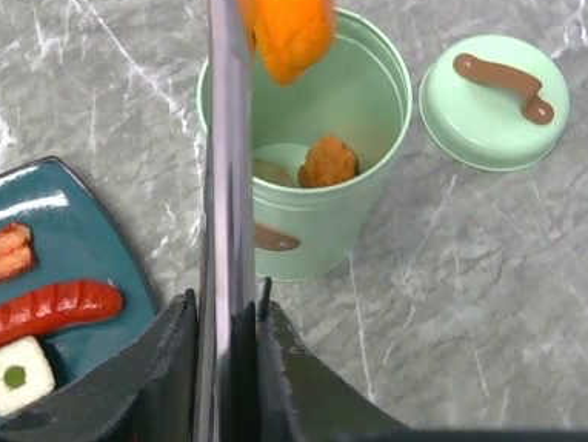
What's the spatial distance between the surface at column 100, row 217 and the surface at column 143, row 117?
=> 9.3cm
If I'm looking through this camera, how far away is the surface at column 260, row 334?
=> 11.5cm
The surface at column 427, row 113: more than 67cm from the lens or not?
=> no
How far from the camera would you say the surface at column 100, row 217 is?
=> 40.6cm
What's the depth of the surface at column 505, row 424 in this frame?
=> 39.7cm
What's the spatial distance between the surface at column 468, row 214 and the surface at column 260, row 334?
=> 35.8cm
